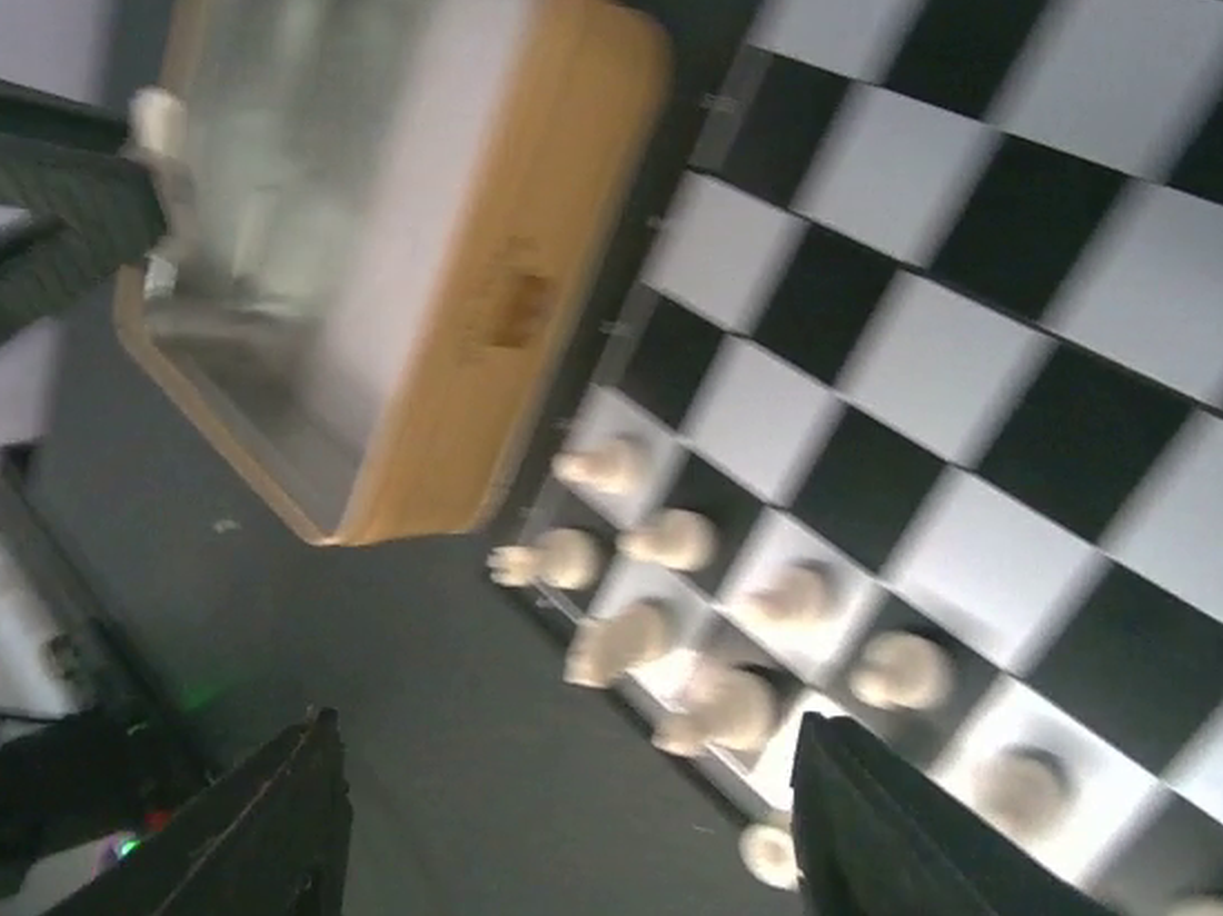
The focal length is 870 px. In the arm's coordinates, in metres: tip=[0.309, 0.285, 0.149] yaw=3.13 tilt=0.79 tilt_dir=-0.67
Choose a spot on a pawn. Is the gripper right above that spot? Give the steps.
Pawn: pixel (901, 670)
Where the gripper would land: (927, 604)
Gap right in the image ≈ -0.004 m
Gap up in the image ≈ -0.014 m
Image right, in the arm's axes = (cos(yaw), sin(yaw)) = (cos(3.13), sin(3.13)) = (-1.000, 0.012)
Image up, in the arm's axes = (-sin(yaw), cos(yaw)) = (-0.012, -1.000)
Move = gap right × image right + gap up × image up = -0.004 × (-1.000, 0.012) + (-0.014) × (-0.012, -1.000) = (0.004, 0.014) m
New position = tip + move = (0.309, 0.285) + (0.004, 0.014) = (0.313, 0.299) m
Distance to move = √(0.004² + 0.014²) = 0.015 m
Lined up (within 0.02 m)? 0.015 < 0.02, so yes
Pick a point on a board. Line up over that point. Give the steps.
Board: pixel (937, 345)
Where the gripper would land: (927, 604)
Gap right in the image ≈ 0.003 m
Gap up in the image ≈ 0.057 m
Image right, in the arm's axes = (cos(yaw), sin(yaw)) = (cos(3.13), sin(3.13)) = (-1.000, 0.012)
Image up, in the arm's axes = (-sin(yaw), cos(yaw)) = (-0.012, -1.000)
Move = gap right × image right + gap up × image up = 0.003 × (-1.000, 0.012) + 0.057 × (-0.012, -1.000) = (-0.004, -0.057) m
New position = tip + move = (0.309, 0.285) + (-0.004, -0.057) = (0.305, 0.228) m
Distance to move = √((-0.004)² + (-0.057)²) = 0.057 m
Lined up to begin with (within 0.02 m)? 0.057 ≥ 0.02, so no
